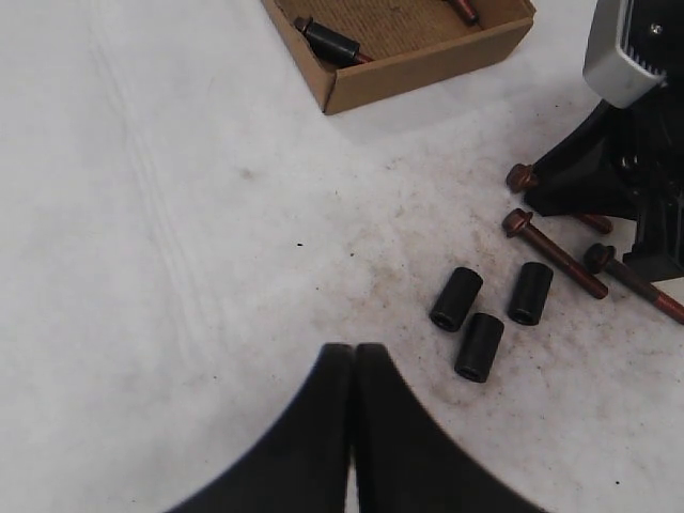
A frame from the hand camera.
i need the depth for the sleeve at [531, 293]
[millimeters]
Maybe 300 millimeters.
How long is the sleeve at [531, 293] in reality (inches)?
It measures roughly 1.4 inches.
